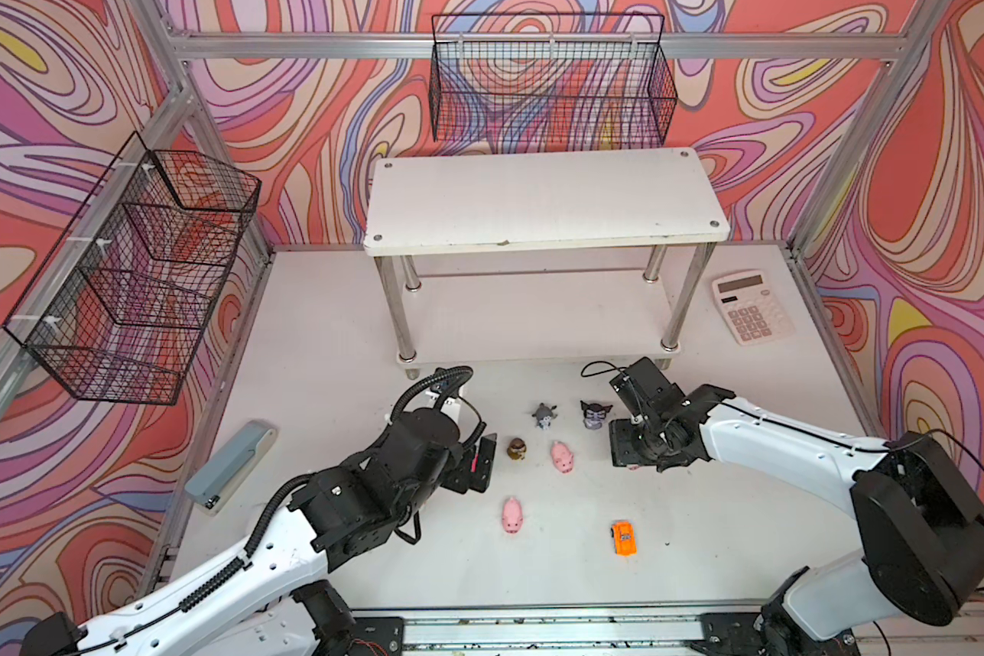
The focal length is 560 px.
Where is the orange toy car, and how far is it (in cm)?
(621, 532), 82.3 cm
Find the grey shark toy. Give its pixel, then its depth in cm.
(544, 415), 93.6 cm
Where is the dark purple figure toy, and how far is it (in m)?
(593, 413), 0.920 m
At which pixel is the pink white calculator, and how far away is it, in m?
(751, 309), 1.098 m
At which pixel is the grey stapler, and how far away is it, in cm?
(235, 460), 87.0 cm
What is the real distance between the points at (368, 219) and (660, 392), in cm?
46.0
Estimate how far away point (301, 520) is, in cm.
51.6
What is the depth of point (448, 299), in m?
1.093
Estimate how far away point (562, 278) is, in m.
1.101
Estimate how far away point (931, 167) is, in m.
0.876
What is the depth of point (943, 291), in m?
0.852
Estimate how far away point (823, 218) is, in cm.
118.8
